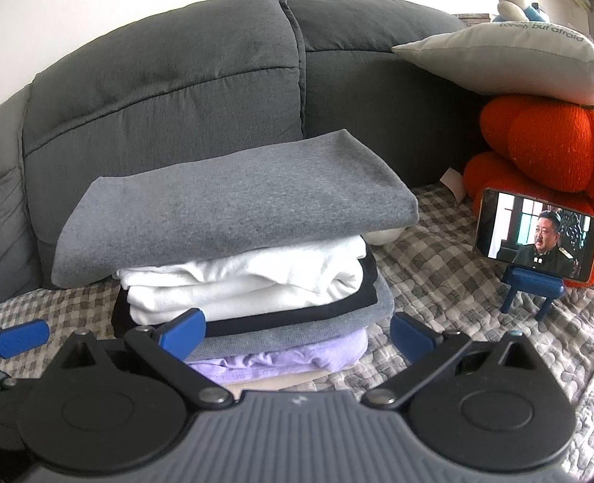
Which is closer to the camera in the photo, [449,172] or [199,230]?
[199,230]

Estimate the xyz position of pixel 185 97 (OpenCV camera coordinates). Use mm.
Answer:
(-163, -211, 357)

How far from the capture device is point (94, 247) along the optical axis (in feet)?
0.53

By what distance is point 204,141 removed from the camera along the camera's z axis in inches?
14.49

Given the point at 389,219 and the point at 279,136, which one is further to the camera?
the point at 279,136

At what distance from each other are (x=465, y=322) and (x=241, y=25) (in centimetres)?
52.9

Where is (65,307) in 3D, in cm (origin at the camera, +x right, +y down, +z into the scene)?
(-39.8, 11.3, 36.1)

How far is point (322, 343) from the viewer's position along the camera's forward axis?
23.0cm

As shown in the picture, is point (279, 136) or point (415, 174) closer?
point (279, 136)

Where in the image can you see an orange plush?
(542, 141)

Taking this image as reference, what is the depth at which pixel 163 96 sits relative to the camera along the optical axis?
1.157ft

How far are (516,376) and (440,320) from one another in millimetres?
265

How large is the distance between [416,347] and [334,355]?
0.460 ft

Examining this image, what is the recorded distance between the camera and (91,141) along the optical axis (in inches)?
13.32

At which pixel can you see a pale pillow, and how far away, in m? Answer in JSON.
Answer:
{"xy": [507, 61], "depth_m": 0.224}

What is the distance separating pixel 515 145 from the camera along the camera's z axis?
10.55 inches

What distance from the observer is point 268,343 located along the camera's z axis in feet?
0.71

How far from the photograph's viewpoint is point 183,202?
0.627ft

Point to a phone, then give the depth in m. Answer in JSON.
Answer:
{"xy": [534, 238], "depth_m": 0.214}

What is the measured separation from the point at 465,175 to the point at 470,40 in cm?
23.1

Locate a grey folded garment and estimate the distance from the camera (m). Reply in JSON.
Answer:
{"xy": [238, 203], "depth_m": 0.184}
